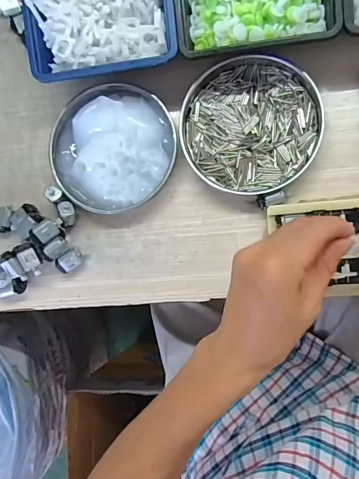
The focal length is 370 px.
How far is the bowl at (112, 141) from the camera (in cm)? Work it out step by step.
Edges: (112, 83), (112, 214)
Real size ≈ 13.6 cm
Size in the image = 214 - 83 = 131 px
Distance from the camera = focal length * real size / size in the image = 370 * 13.6 / 131 = 38.4 cm
